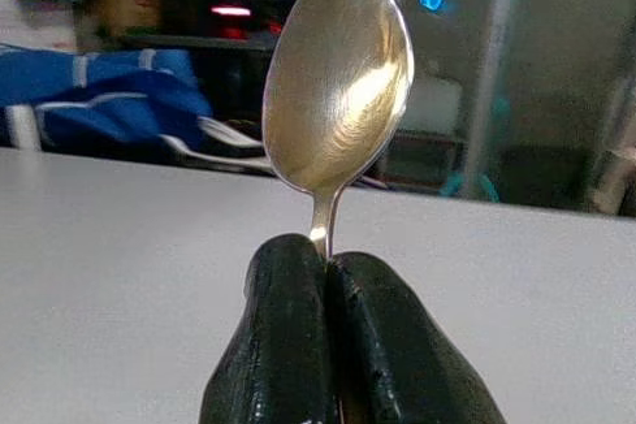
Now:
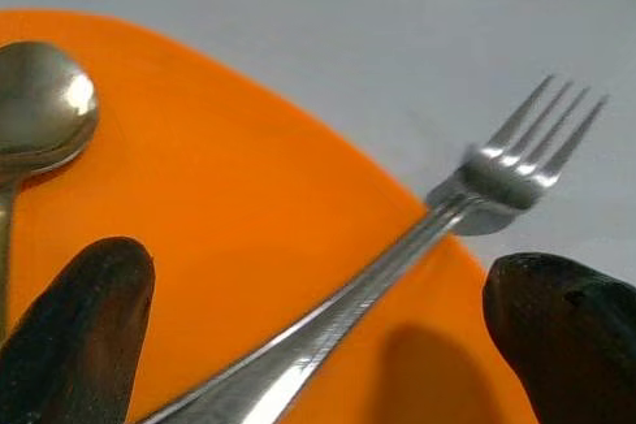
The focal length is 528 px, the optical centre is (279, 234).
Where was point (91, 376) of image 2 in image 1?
on the gripper
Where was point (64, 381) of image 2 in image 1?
on the gripper
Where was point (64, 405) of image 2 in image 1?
on the gripper
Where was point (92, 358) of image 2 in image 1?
on the gripper
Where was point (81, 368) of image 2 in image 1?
on the gripper
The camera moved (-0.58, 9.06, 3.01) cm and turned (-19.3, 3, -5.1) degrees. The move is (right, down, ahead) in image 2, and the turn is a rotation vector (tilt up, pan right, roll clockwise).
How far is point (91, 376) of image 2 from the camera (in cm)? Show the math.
In image 1: it moves with the camera, so can't triangulate
Depth by eye ≈ 6.8 cm
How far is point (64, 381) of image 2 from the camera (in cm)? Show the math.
In image 1: it moves with the camera, so can't triangulate
Depth by eye ≈ 6.1 cm
